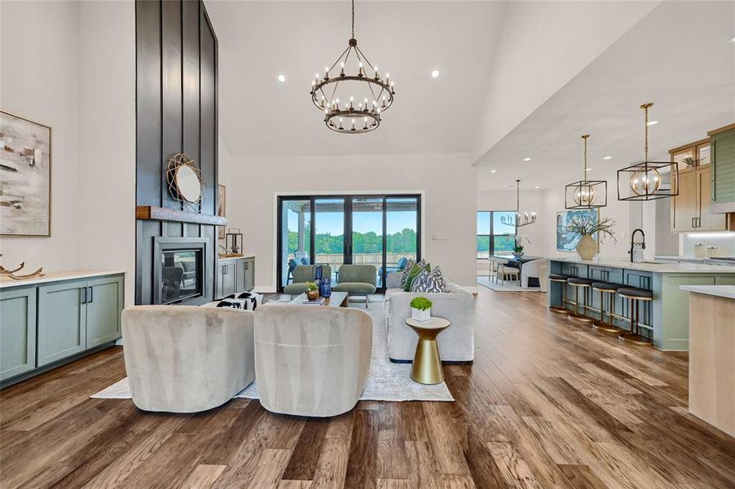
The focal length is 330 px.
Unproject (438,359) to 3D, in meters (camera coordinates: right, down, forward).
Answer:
(0.61, 0.98, 2.83)

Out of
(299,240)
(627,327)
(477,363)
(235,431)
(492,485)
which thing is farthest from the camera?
(299,240)

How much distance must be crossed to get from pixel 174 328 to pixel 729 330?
11.7ft

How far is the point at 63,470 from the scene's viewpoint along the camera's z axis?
1726mm

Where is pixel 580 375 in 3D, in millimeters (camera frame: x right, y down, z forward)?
(1921, 1179, 2998)

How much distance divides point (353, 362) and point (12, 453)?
1.97 metres

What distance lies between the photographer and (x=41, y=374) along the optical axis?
2975 mm

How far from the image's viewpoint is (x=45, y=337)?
114 inches

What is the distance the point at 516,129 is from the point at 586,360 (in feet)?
10.9

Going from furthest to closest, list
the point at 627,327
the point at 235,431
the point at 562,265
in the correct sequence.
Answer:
1. the point at 562,265
2. the point at 627,327
3. the point at 235,431

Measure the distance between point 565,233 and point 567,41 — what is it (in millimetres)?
8283

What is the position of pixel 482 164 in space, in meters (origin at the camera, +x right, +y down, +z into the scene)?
(2.58, -1.79, 7.43)

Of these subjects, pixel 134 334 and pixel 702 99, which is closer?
pixel 134 334

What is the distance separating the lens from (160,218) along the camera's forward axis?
3857 millimetres

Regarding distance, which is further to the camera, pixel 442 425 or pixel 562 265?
pixel 562 265

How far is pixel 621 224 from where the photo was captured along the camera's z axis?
338 inches

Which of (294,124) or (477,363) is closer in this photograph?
(477,363)

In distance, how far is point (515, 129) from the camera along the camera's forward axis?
5.02 m

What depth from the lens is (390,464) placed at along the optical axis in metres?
1.78

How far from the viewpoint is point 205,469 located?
1738 millimetres

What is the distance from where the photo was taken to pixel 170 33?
429cm

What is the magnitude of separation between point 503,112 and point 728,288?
4013 millimetres

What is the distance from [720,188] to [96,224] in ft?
28.1
